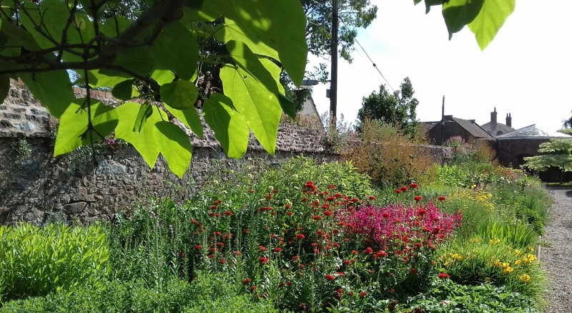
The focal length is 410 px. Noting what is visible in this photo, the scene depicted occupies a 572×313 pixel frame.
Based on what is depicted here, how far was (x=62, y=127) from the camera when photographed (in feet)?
1.59

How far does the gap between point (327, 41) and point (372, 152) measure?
6268 millimetres

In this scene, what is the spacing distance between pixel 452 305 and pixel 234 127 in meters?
3.69

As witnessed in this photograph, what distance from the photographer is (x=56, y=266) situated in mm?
2934

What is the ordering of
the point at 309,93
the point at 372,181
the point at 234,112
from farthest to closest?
the point at 309,93 → the point at 372,181 → the point at 234,112

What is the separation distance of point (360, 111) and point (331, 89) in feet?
49.6

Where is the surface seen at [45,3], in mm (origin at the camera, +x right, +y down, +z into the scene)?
(-247, -157, 421)

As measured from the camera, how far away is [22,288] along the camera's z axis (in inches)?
111

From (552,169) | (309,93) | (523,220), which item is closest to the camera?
(523,220)

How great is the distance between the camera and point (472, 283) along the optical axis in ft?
14.7

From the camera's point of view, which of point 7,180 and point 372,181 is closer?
point 7,180

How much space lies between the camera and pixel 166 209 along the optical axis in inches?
210

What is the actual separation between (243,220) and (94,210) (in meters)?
1.83

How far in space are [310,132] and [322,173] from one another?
7.30 feet

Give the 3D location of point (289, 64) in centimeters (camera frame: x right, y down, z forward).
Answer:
(0, -6, 27)

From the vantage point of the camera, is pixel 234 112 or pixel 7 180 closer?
pixel 234 112

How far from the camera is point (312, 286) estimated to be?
3.22 metres

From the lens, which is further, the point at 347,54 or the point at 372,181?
the point at 347,54

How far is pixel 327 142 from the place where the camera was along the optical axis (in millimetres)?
9484

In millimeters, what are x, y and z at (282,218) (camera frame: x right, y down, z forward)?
(-49, 769, 5121)

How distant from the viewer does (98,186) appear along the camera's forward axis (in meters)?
5.07

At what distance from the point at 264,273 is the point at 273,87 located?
3.49 meters

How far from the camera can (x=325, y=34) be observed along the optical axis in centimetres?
1291
